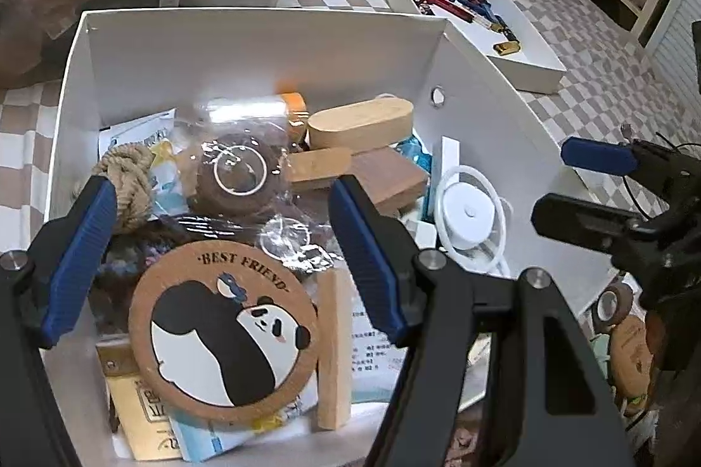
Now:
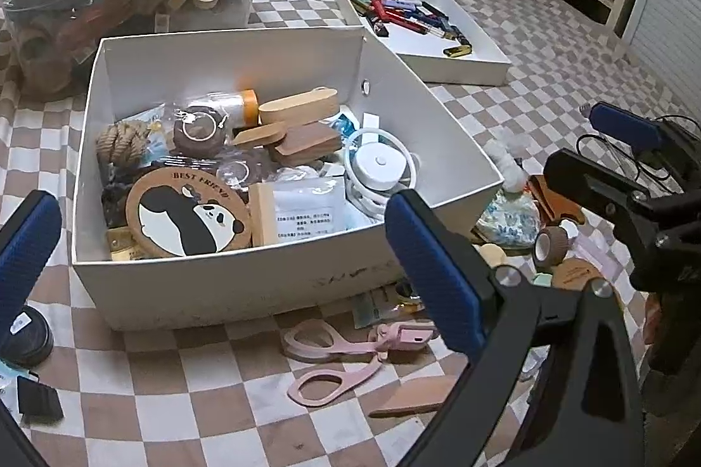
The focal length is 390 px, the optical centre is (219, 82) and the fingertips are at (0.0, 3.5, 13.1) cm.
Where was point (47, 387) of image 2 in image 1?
out of view
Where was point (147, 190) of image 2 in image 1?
[164, 292]
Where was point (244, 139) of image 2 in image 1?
[294, 174]
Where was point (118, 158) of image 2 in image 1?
[115, 223]
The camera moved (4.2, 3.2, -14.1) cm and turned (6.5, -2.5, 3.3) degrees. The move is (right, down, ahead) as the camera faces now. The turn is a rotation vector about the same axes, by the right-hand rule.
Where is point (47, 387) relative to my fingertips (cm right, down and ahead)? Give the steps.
Match in image 1: out of view, so can't triangulate
Depth by eye ≈ 18.6 cm
Right of the camera ≈ -11.8 cm
Down from the camera ≈ 20.9 cm
Offset = (right, down, depth) - fingertips = (-11.8, 20.9, 18.6) - (0.0, 3.5, 13.1) = (-11.8, 17.4, 5.5) cm
Would the fingertips close on that exact spot? no
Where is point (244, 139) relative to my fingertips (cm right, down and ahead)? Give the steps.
Match in image 1: (294, 174)
Lens distortion: small
Without the rotation = (294, 174) rotated by (-6.5, 2.5, -3.3) degrees = (321, 218)
Disparity in y = 218 - 139 = 79 px
Pixels from centre = 218 - 82 = 136 px
Depth = (focal length × move down - pixels from centre × move ahead) / disparity = (390 × 3.2 - 136 × (-14.1)) / 79 = (1248 - (-1917.6)) / 79 = 3165.6 / 79 = 40.1 cm
Right of the camera = (x - centre x) × depth / focal length = (244 - 219) × 40.1 / 390 = 2.6 cm
Down from the camera = (y - centre y) × depth / focal length = (139 - 82) × 40.1 / 390 = 5.9 cm
Offset = (right, down, depth) - fingertips = (2.6, 5.9, 40.1) - (0.0, 3.5, 13.1) = (2.6, 2.4, 27.0) cm
Would the fingertips close on that exact spot? no
